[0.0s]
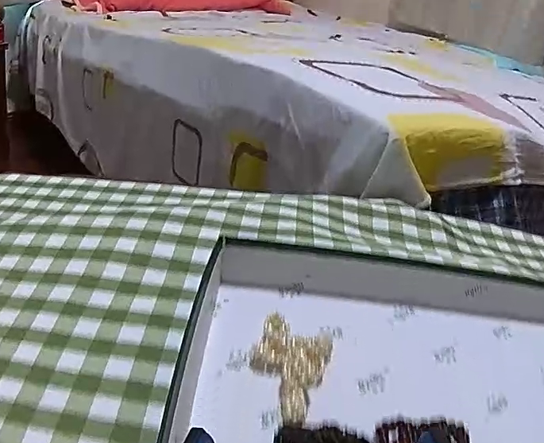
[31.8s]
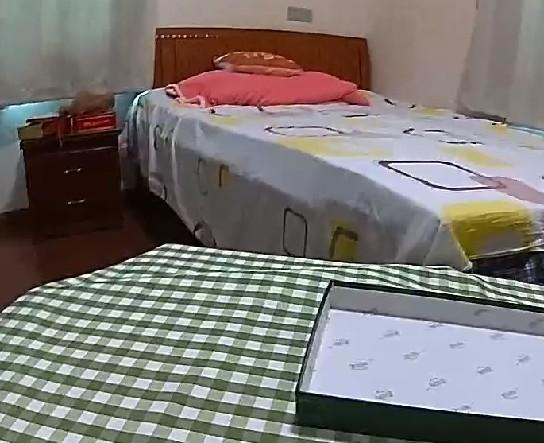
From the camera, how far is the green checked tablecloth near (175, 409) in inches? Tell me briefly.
Somewhere near 15.2 in.
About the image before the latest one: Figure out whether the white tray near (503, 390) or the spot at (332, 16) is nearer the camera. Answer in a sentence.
That's the white tray near (503, 390).
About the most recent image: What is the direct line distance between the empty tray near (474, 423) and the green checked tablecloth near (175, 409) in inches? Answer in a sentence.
They're about 9.7 in apart.
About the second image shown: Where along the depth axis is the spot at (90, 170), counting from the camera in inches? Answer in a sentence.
It's about 83.6 in away.
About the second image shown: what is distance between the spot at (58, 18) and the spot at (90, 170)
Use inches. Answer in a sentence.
I'd say 31.7 in.
